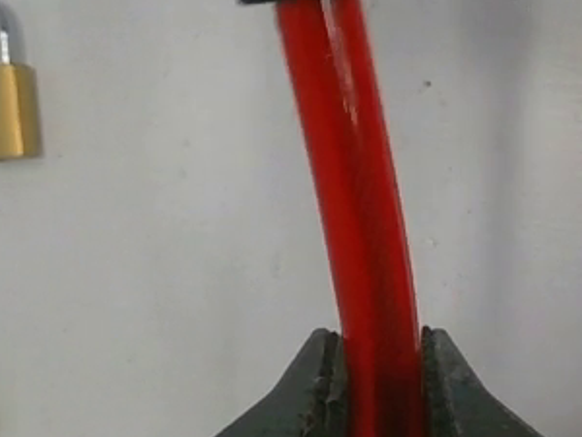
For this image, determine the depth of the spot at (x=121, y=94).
329 mm
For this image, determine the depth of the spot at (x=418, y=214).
276 mm
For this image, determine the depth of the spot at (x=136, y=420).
339 mm
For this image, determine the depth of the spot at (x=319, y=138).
107 mm
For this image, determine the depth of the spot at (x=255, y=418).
97 mm
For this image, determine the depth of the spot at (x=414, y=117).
274 mm
